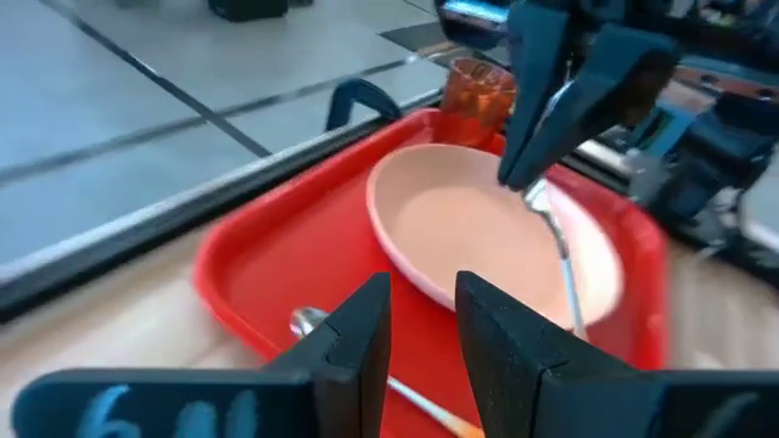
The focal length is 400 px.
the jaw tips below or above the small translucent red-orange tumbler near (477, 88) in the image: Below.
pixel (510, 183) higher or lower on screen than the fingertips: Higher.
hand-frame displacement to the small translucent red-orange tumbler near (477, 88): 8.6 cm to the right, 4.6 cm up and 38.1 cm forward.
